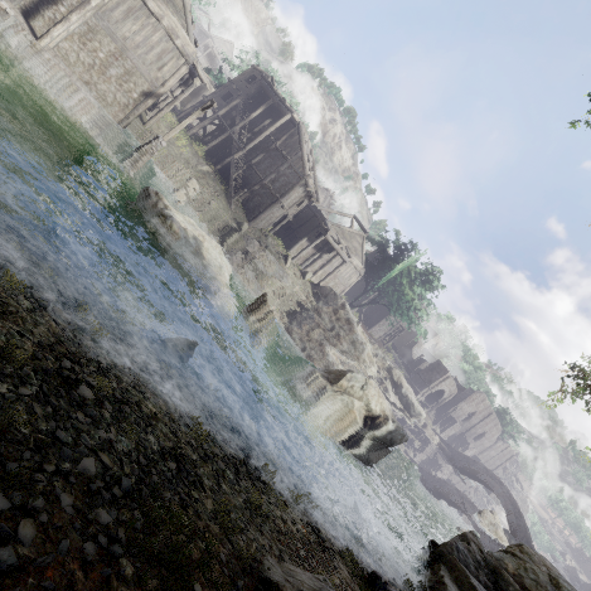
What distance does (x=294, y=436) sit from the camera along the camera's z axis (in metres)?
16.4

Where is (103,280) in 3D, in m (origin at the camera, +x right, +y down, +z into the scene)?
(-5.01, -0.42, 10.29)

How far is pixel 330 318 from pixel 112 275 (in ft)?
99.8

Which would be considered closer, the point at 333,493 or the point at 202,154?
the point at 333,493

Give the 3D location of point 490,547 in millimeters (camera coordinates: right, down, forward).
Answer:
(19215, 24681, 43680)

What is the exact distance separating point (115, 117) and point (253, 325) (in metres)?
14.1

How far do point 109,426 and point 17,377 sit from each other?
1358mm

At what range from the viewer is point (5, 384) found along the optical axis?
14.3 ft

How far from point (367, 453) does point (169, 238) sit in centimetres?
1692

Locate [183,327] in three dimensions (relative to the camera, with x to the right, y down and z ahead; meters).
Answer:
(-3.79, 1.01, 13.54)

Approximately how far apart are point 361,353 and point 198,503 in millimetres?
37881

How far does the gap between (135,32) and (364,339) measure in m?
34.7

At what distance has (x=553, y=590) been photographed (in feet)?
55.0

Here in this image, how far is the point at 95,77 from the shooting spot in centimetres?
2002

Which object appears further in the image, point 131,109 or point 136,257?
point 131,109

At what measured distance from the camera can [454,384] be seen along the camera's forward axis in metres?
65.3

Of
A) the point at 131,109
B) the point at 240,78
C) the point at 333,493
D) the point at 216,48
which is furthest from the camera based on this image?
the point at 216,48

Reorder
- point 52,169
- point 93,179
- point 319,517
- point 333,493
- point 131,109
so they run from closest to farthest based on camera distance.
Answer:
1. point 319,517
2. point 52,169
3. point 333,493
4. point 93,179
5. point 131,109

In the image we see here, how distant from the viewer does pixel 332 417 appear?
20703 mm

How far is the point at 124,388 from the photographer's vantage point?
671 cm

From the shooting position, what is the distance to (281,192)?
3549 cm

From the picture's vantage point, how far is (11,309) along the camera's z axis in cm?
565

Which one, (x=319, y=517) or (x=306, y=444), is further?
(x=306, y=444)
